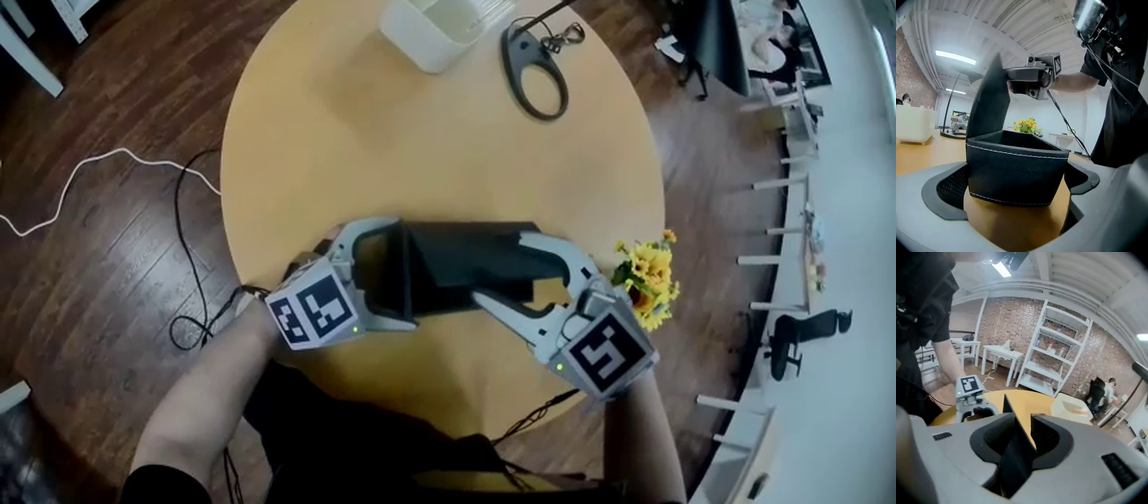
### What is the depth value of the point at (1083, 117)?
2.65 metres

### depth from camera for the point at (1076, 128)
2.86 metres

### The point at (1067, 112) is it farther from camera than the point at (1045, 60)?
yes

### Check whether the distance from the camera to the point at (972, 177) exceeds 0.05 metres.
yes

### What depth would a depth sensor at the camera report for the point at (980, 167)?
0.08 metres

